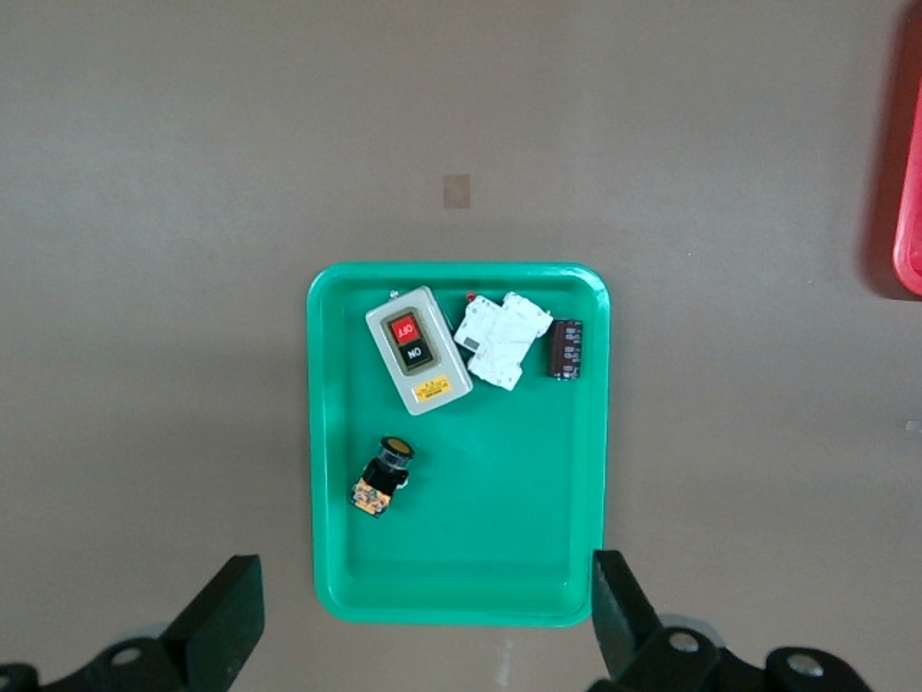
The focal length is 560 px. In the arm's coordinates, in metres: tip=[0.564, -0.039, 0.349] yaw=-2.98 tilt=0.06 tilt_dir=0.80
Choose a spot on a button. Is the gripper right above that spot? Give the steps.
Button: at (414, 352)
Where the gripper would land: (472, 379)
Gap right in the picture ≈ -0.046 m
Gap up in the picture ≈ 0.026 m
Picture right, in the arm's axes = (cos(yaw), sin(yaw)) = (cos(-2.98), sin(-2.98)) = (-0.987, -0.161)
Picture up, in the arm's axes = (-sin(yaw), cos(yaw)) = (0.161, -0.987)
Move = gap right * picture right + gap up * picture up = -0.046 * (-0.987, -0.161) + 0.026 * (0.161, -0.987) = (0.050, -0.018) m
Target = tip + move = (0.564, -0.039) + (0.050, -0.018) = (0.614, -0.057) m
Length of the move = sqrt(0.050^2 + (-0.018)^2) = 0.053 m
Lined up (within 0.02 m)? 0.053 >= 0.02, so no
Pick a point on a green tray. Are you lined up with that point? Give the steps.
Green tray: at (491, 534)
Where the gripper would land: (472, 379)
Gap right in the picture ≈ 0.014 m
Gap up in the picture ≈ -0.156 m
Picture right, in the arm's axes = (cos(yaw), sin(yaw)) = (cos(-2.98), sin(-2.98)) = (-0.987, -0.161)
Picture up, in the arm's axes = (-sin(yaw), cos(yaw)) = (0.161, -0.987)
Move = gap right * picture right + gap up * picture up = 0.014 * (-0.987, -0.161) + (-0.156) * (0.161, -0.987) = (-0.039, 0.152) m
Target = tip + move = (0.564, -0.039) + (-0.039, 0.152) = (0.525, 0.113) m
Length of the move = sqrt((-0.039)^2 + 0.152^2) = 0.157 m
Lined up (within 0.02 m)? 0.157 >= 0.02, so no
